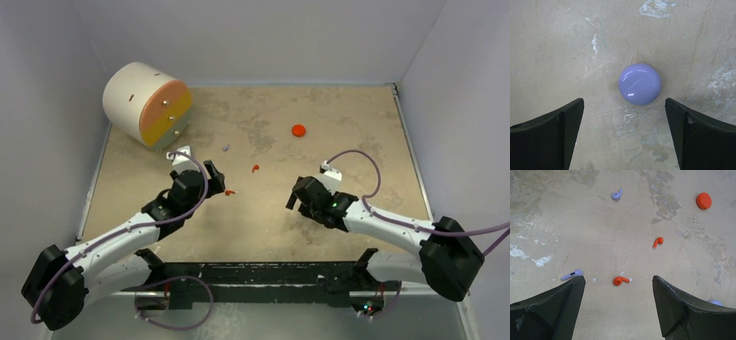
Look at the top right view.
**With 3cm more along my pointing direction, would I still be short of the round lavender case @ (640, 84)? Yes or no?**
no

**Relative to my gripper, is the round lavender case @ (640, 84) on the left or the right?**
right

